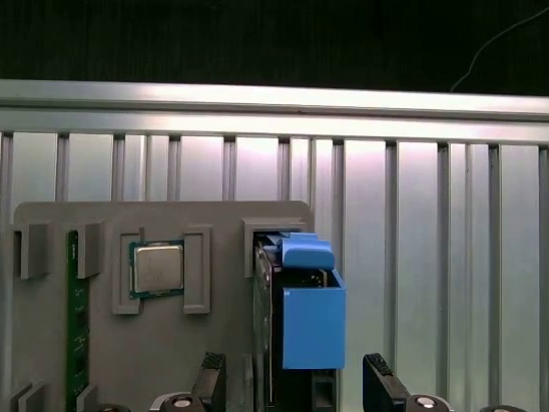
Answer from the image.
What's the distance from my viewpoint to the disk located at (309, 325) in mm?
129 mm

how much deeper in the frame is pixel (520, 49) than the processor chip located at (157, 268)
Use mm.
879 mm

Nearer to camera: pixel (15, 11), or the green memory stick located at (75, 323)?
The green memory stick located at (75, 323)

Please report the distance between the lens and pixel (138, 85). Use mm.
279 mm

Check if pixel (86, 335) is closer to camera than pixel (40, 73). Answer yes or no.
Yes

Who is nearer to the camera, pixel (143, 79) or pixel (538, 379)?
Pixel (538, 379)

